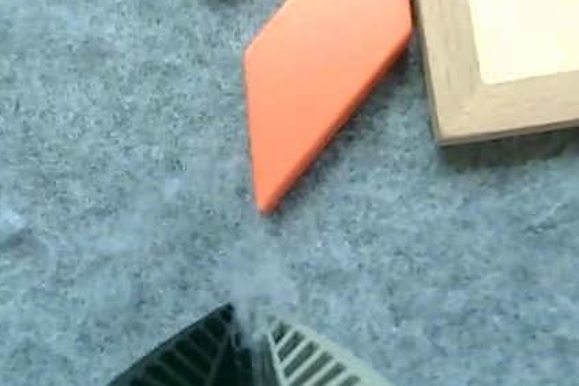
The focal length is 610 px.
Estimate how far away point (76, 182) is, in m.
0.14
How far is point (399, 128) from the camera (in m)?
0.13
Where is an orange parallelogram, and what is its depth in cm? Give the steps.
Position in the image: (315, 62)
Endpoints: (277, 12), (370, 87)
Size in pixels = √((370 - 277)² + (87 - 12)²) = 119 px
Physical size ≈ 2.5 cm
Depth = focal length · physical size / size in pixels = 610 · 2.5 / 119 = 12.8 cm
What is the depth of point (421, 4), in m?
0.13
